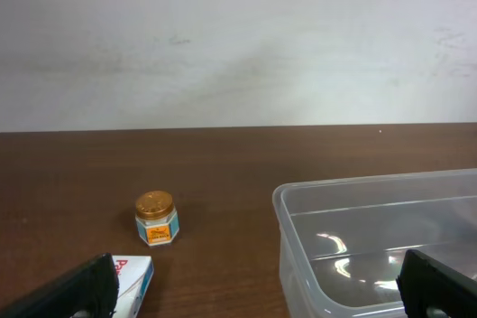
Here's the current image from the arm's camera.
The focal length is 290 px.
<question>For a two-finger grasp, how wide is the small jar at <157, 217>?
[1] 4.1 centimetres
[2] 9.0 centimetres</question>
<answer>1</answer>
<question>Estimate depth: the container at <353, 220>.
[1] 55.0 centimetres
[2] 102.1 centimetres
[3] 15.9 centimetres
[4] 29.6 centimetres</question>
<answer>4</answer>
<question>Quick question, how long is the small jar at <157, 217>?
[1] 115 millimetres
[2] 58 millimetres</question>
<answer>2</answer>
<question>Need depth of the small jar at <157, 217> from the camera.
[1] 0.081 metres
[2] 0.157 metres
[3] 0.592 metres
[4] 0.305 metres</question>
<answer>4</answer>
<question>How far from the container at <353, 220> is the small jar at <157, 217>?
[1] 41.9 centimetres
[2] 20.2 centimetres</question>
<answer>2</answer>
